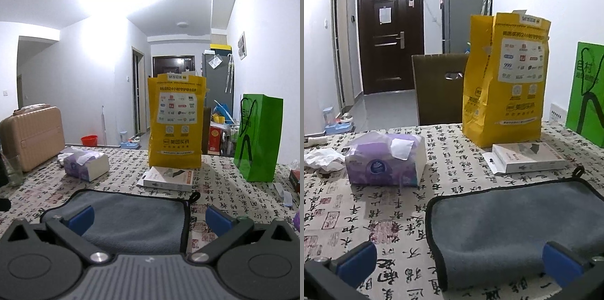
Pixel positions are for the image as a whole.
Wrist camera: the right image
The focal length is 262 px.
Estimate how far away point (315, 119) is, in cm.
248.8
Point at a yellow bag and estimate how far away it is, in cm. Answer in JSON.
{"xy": [505, 78], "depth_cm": 50.8}
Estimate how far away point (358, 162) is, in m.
0.435
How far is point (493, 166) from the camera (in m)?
0.521
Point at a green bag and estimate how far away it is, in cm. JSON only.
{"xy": [601, 90], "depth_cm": 58.2}
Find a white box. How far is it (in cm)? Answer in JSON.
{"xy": [526, 158], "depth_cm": 50.4}
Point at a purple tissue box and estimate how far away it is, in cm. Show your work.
Location: (386, 163)
Endpoints: (384, 186), (386, 133)
Apparent size = sqrt((386 - 384)**2 + (186 - 133)**2) = 53 px
Real size ~ 9.3 cm
Distance = focal length * real size / apparent size = 262 * 9.3 / 53 = 46.0 cm
